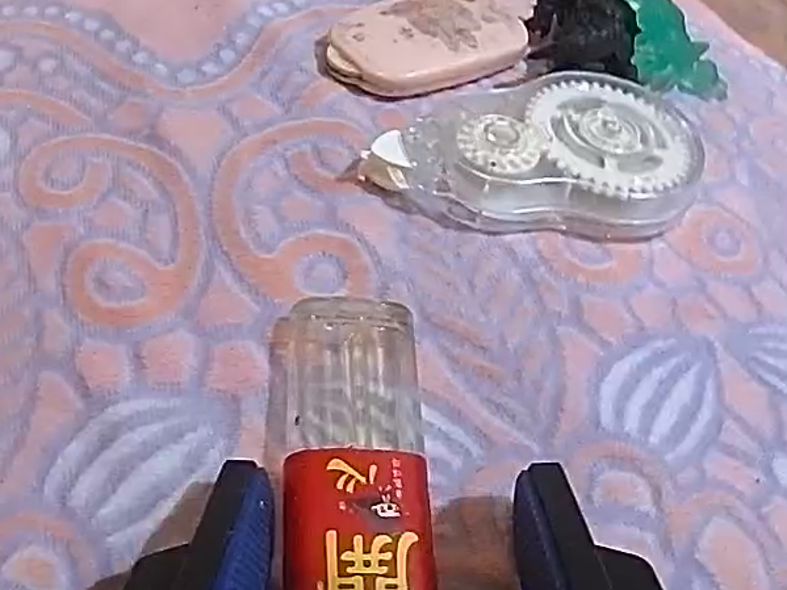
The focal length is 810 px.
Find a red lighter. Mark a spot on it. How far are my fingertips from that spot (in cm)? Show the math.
Where the fingertips would meet: at (383, 489), depth ≈ 13.1 cm
Red lighter: at (361, 572), depth ≈ 10.8 cm
Forward = object depth − fingertip depth = 10.8 − 13.1 = -2.3 cm
Right of the fingertips ≈ -0.3 cm
Down from the fingertips ≈ 0.6 cm
Distance = √(forward² + right² + down²) = √((-2.3)² + (-0.3)² + 0.6²) = 2.4 cm
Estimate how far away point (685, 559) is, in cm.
12.6
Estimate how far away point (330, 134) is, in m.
0.183
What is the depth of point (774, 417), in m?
0.150
